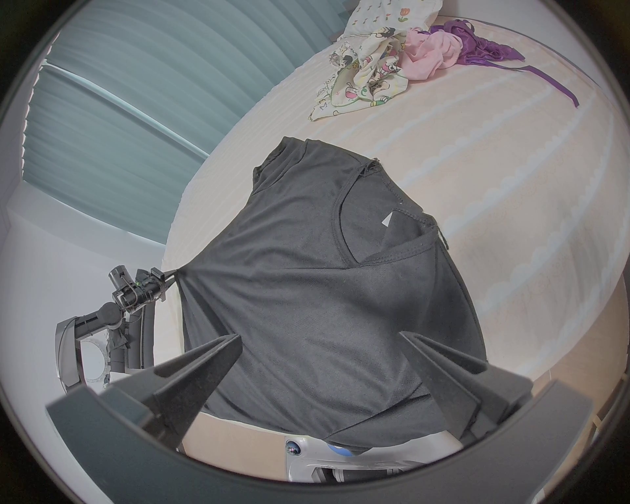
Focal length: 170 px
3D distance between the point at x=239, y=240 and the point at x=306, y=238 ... 6.7 inches.
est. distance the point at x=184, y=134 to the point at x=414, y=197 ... 70.1 inches.
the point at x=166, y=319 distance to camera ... 21.2 inches.
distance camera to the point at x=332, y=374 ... 5.9 inches.
